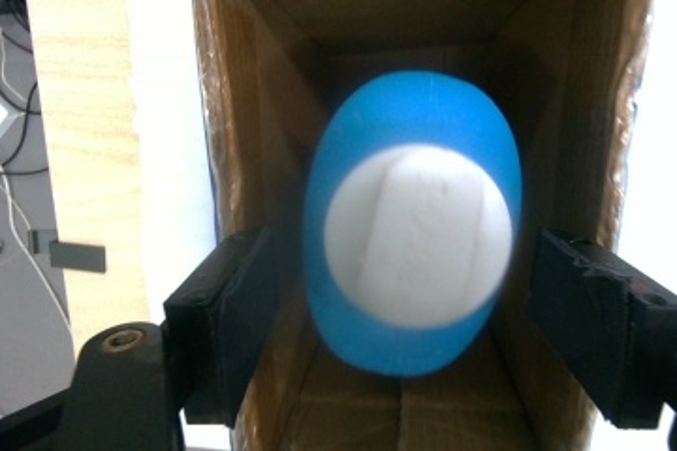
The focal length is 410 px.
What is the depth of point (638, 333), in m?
0.064
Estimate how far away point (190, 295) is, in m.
0.067
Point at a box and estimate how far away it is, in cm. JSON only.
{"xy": [550, 53], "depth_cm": 13.0}
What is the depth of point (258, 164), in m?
0.121
